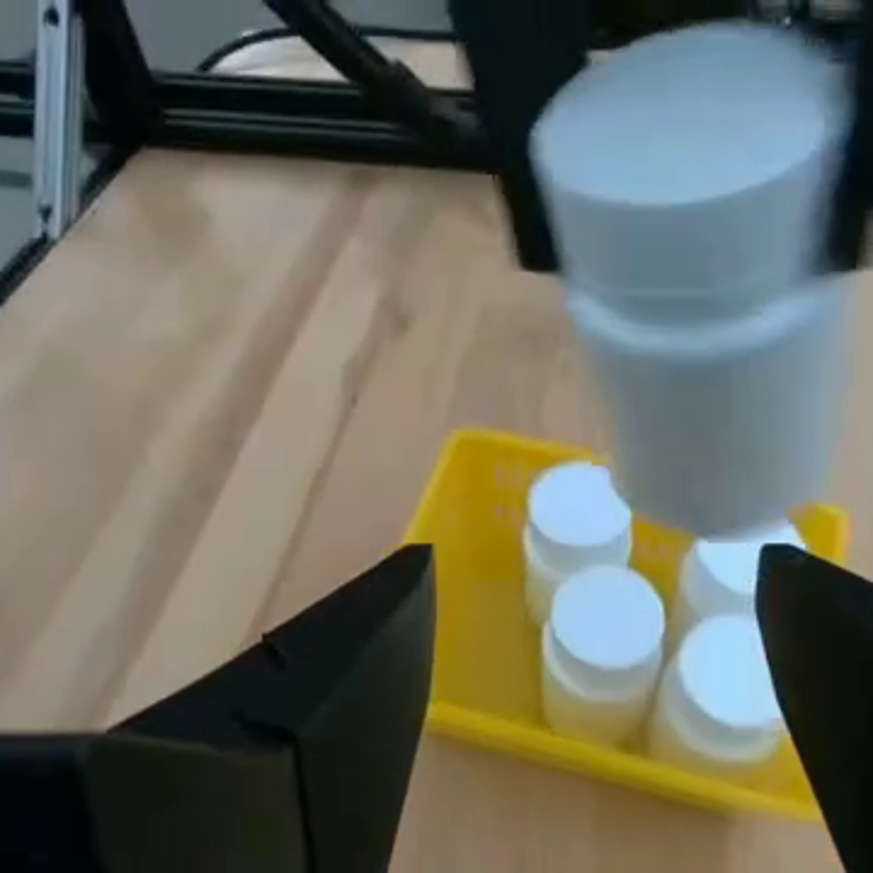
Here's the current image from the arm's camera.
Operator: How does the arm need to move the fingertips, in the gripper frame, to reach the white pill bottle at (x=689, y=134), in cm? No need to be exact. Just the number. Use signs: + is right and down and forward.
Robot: [1, -6, 1]
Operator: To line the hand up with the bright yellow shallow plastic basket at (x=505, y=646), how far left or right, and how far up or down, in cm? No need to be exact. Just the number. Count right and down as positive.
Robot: [-2, 13]
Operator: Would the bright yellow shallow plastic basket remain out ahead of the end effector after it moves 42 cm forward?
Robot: no
